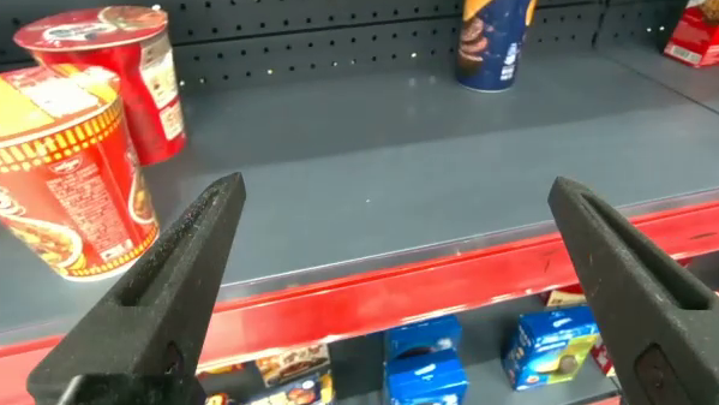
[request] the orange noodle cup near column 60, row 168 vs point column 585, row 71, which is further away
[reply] Point column 585, row 71 is further.
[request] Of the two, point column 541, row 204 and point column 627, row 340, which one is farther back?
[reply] point column 541, row 204
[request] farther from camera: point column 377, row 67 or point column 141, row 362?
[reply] That would be point column 377, row 67.
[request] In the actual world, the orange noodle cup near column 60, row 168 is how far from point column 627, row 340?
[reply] I get 0.227 meters.
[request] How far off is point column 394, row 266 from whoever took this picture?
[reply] It's about 0.242 meters away.
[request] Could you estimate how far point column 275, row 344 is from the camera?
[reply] Around 0.232 meters.
